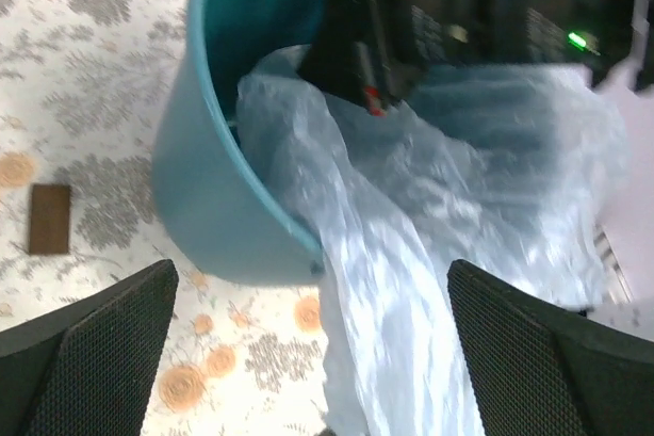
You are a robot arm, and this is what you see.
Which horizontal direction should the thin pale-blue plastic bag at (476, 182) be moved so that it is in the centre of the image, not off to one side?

Left.

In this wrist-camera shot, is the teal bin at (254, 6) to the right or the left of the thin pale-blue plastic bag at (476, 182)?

Left.

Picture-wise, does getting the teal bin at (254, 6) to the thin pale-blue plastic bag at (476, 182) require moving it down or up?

Down.

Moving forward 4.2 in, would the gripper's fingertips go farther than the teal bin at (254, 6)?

No.

